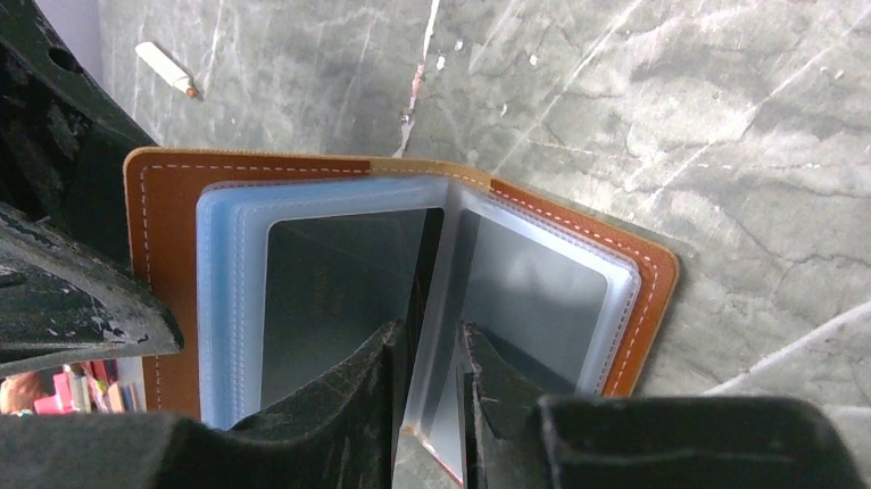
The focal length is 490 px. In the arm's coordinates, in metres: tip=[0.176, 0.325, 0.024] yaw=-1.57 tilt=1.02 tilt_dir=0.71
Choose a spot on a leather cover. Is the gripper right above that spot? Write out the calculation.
Leather cover: at (171, 175)
Going straight down, the gripper lands at: (470, 322)
Offset right in the image ≈ -0.017 m
Offset up in the image ≈ 0.046 m
Image right, in the arm's axes = (cos(yaw), sin(yaw)) = (cos(-1.57), sin(-1.57)) = (0.001, -1.000)
Image up, in the arm's axes = (-sin(yaw), cos(yaw)) = (1.000, 0.001)
Move = offset right * image right + offset up * image up = -0.017 * (0.001, -1.000) + 0.046 * (1.000, 0.001) = (0.046, 0.017) m
Target = tip + move = (0.176, 0.325) + (0.046, 0.017) = (0.222, 0.342) m
Distance to move = sqrt(0.046^2 + 0.017^2) = 0.049 m
Lined up (within 0.02 m)? 0.049 >= 0.02, so no
